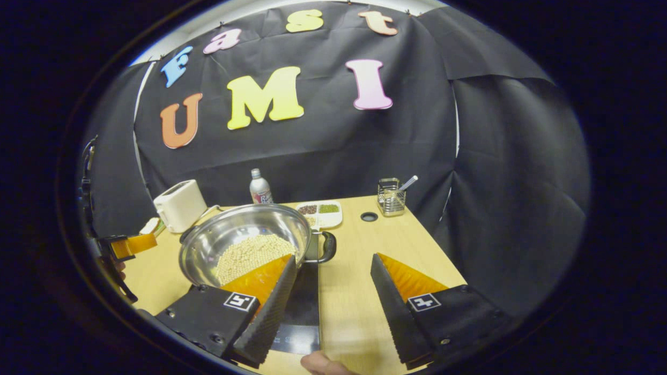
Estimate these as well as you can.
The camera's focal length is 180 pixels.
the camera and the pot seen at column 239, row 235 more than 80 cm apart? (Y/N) N.
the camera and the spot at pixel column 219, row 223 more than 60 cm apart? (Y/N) N.
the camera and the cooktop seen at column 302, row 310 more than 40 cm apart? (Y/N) N.
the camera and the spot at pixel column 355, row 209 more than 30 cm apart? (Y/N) Y.
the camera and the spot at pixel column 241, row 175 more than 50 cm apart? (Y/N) Y.
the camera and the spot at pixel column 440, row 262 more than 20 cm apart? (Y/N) Y.
